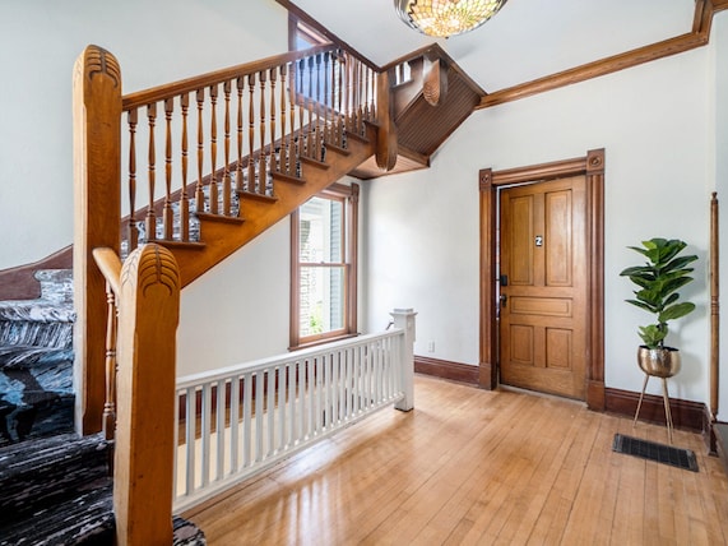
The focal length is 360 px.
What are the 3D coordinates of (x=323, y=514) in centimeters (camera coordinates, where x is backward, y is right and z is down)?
(-184, -21, 123)

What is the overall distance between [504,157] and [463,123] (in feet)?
2.07

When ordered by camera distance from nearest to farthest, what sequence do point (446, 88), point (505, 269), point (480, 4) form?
point (480, 4) → point (446, 88) → point (505, 269)

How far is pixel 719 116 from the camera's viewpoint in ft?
8.20

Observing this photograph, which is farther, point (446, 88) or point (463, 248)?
point (463, 248)

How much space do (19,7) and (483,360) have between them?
4.42 meters

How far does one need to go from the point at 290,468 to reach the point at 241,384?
1207mm

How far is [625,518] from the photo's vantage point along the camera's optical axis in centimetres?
186

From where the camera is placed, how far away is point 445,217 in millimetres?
4176

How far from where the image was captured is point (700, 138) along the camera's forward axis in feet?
9.29

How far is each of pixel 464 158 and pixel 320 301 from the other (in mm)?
2337

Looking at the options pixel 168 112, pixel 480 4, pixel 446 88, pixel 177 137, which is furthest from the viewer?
pixel 446 88

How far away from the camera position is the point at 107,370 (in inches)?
47.0

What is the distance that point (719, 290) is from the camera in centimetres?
249

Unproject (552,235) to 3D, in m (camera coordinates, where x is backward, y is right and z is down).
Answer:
(-3.59, 1.84, -0.37)

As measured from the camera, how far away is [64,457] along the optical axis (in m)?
1.08

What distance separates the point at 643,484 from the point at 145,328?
8.97 feet

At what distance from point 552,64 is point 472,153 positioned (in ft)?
3.37

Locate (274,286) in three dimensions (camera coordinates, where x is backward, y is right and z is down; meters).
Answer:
(-3.61, -0.89, 0.13)

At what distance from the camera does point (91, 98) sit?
49.3 inches

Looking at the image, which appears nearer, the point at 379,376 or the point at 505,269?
the point at 379,376

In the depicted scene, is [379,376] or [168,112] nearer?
[168,112]

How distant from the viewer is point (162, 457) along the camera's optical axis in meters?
0.93
